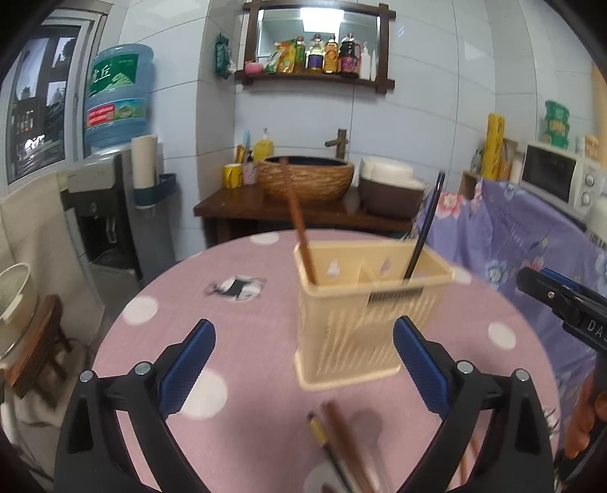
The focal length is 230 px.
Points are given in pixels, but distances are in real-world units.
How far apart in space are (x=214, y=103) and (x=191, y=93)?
0.159m

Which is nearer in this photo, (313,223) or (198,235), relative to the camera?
(313,223)

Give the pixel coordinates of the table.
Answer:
(151, 341)

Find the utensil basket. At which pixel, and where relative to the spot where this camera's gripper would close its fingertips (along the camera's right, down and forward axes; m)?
[352, 326], offset (0.041, 0.026, 0.056)

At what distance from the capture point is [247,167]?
100.6 cm

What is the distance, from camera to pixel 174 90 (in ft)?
1.984

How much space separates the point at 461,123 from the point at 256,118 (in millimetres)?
1120

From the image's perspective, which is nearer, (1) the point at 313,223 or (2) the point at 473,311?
(2) the point at 473,311

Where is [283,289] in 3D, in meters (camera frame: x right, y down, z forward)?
(-0.037, 0.061, 0.404)

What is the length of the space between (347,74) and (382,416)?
1.151 metres

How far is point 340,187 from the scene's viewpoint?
0.809 metres

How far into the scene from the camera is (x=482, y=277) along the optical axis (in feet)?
2.293

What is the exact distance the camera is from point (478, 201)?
87.3 cm

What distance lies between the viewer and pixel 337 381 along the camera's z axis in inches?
9.54

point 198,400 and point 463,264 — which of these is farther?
point 463,264

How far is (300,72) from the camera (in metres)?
0.820

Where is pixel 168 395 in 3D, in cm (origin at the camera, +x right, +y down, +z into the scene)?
(-4.6, 4.8, 5.8)

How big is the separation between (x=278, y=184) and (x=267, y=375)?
0.661 meters

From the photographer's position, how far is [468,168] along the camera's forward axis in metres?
1.043
